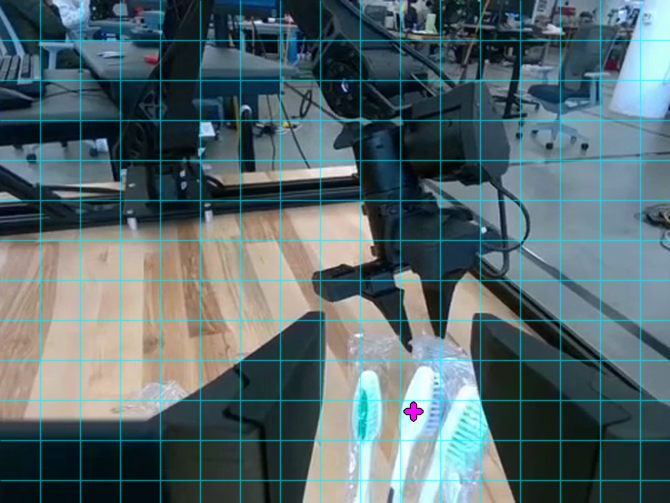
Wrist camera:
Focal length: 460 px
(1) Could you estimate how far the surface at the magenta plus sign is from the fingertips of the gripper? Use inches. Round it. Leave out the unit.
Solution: 4
